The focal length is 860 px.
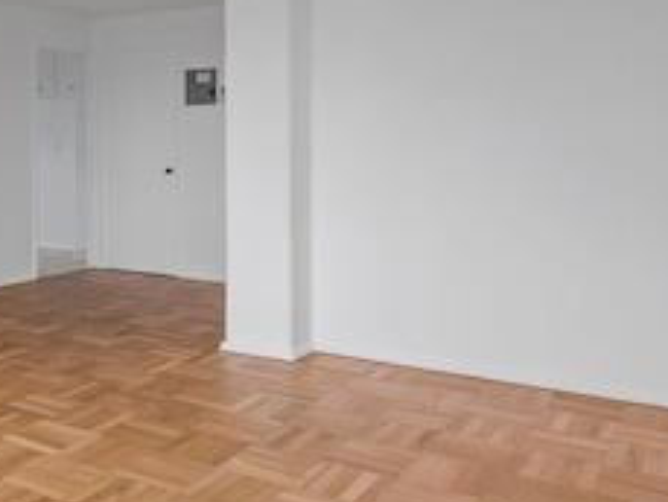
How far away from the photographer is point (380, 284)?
502 cm

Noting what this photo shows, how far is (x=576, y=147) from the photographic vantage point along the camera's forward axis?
4.58 meters

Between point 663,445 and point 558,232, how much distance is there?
1.08 metres

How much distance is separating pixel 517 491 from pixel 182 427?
1278 mm

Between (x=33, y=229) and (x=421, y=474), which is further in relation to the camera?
(x=33, y=229)

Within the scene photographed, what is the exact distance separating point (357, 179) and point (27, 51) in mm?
3307

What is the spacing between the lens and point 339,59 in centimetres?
496

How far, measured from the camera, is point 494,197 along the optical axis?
475 cm

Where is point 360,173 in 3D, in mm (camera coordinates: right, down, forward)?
(117, -442, 4994)

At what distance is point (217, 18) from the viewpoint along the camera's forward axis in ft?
23.0

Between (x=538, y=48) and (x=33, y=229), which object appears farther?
(x=33, y=229)

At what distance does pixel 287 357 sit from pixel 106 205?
3379 mm

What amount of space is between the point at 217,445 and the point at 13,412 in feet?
3.09

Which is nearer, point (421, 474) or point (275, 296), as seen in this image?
point (421, 474)

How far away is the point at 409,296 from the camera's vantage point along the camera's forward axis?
4.98 metres

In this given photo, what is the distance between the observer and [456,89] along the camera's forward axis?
187 inches

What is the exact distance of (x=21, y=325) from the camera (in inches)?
210

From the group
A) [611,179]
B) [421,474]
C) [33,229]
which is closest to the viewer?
[421,474]

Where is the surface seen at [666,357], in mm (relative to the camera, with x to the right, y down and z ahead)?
(1420, 444, 4543)

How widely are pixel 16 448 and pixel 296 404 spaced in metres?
1.36

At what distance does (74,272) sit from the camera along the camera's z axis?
7.39 meters

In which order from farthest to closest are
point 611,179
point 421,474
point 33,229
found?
point 33,229 > point 611,179 > point 421,474

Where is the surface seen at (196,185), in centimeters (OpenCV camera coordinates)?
(-117, -55, 728)
